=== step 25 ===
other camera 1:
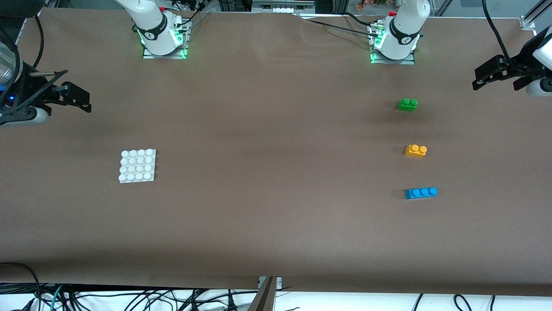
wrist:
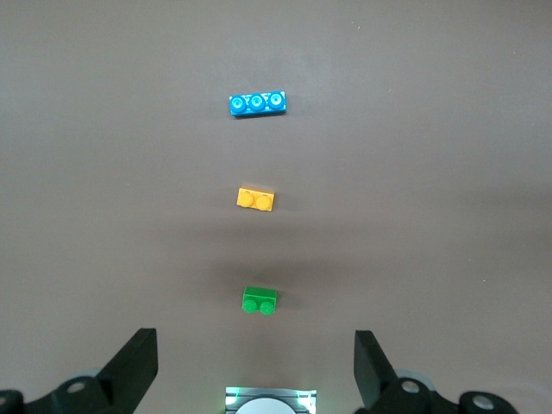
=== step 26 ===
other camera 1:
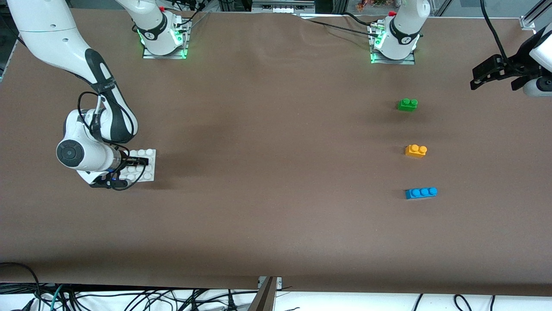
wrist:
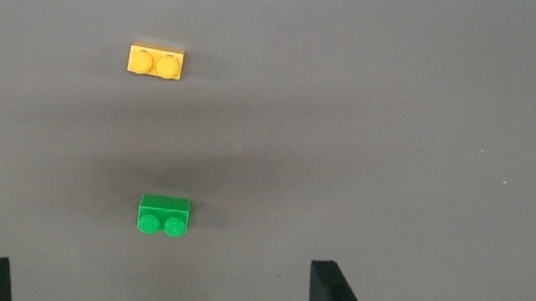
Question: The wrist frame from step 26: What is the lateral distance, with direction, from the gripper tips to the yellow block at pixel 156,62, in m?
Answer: Roughly 0.036 m to the left for the yellow block at pixel 156,62.

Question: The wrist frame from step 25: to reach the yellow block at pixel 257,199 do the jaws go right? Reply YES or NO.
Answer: NO

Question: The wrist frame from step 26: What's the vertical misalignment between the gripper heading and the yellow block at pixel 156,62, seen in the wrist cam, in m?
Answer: Estimate: 0.044 m up.

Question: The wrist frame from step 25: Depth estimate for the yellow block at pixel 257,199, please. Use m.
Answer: Looks like 0.593 m.

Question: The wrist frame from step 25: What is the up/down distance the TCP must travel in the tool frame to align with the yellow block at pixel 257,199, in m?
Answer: Looks like 0.044 m up.

